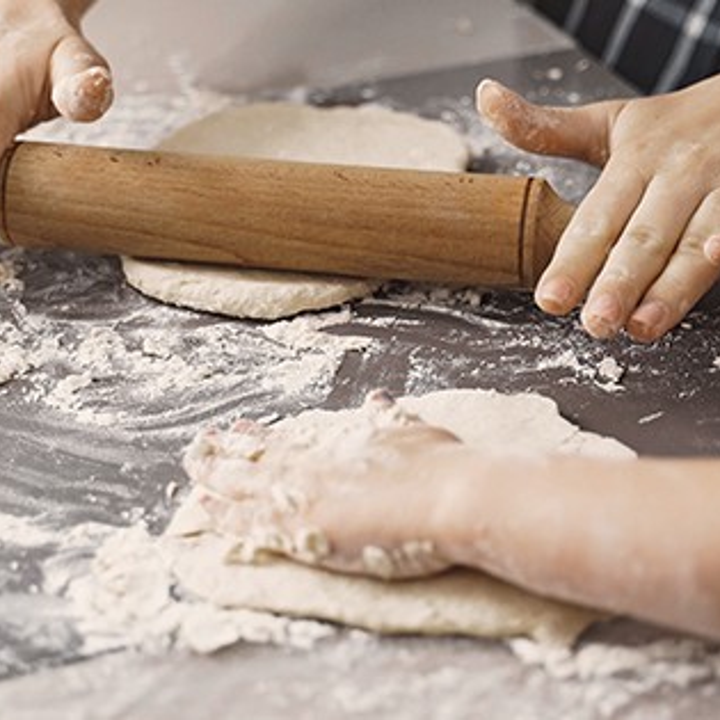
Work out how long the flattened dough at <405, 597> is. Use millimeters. 180
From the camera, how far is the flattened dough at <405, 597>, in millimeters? 956
